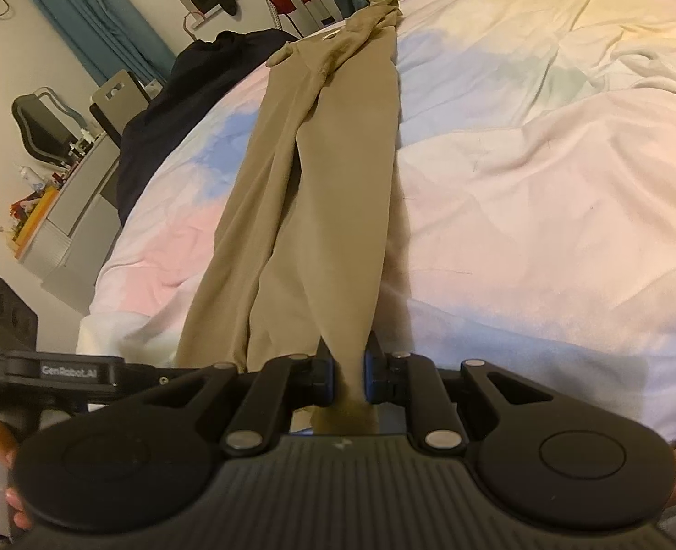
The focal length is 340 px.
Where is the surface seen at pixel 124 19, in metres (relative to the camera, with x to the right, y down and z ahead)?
(-1.271, -1.475, 1.269)

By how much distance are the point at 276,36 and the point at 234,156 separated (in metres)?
0.422

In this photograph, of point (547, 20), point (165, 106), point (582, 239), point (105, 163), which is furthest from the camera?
point (105, 163)

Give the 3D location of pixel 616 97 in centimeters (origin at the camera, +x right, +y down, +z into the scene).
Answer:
(21.6, -13.5, 17.0)

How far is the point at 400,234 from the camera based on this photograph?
0.725 ft

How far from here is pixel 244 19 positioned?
1.398 m

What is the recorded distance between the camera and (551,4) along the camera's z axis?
0.910ft

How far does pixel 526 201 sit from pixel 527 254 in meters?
0.040

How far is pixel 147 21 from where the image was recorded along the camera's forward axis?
1354mm

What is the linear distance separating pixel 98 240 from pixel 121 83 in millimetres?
795

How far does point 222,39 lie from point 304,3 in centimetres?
67.3

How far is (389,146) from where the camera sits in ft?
0.840

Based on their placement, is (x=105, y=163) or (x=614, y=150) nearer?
(x=614, y=150)

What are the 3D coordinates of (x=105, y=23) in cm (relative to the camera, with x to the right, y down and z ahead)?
(-141.2, -147.9, 124.1)

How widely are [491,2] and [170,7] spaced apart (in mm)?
1896

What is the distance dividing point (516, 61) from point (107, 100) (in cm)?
157.9

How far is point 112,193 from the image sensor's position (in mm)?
1158

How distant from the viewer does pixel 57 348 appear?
1.063 metres

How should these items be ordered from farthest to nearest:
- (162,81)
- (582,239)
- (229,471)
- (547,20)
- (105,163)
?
(162,81)
(105,163)
(547,20)
(582,239)
(229,471)

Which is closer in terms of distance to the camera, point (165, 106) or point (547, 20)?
point (547, 20)

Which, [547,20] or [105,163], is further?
[105,163]

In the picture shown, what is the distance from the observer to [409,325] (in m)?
0.187

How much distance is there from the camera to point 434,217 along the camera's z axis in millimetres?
217
